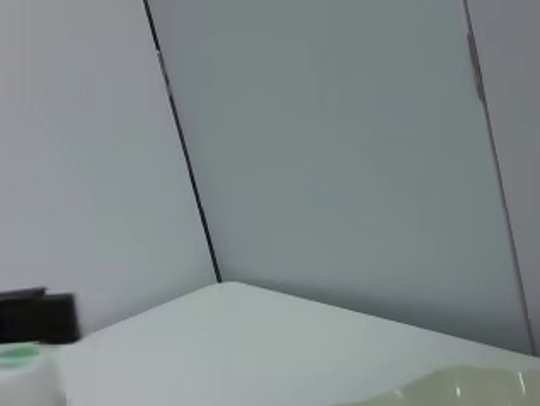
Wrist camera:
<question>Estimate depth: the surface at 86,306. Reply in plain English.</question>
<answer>Estimated at 95.9 cm.</answer>
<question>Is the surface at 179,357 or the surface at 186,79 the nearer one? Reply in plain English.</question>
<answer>Going with the surface at 179,357.</answer>
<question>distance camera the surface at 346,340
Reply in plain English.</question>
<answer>That's 78.2 cm.</answer>
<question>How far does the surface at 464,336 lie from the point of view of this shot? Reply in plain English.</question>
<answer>Roughly 76.6 cm.</answer>
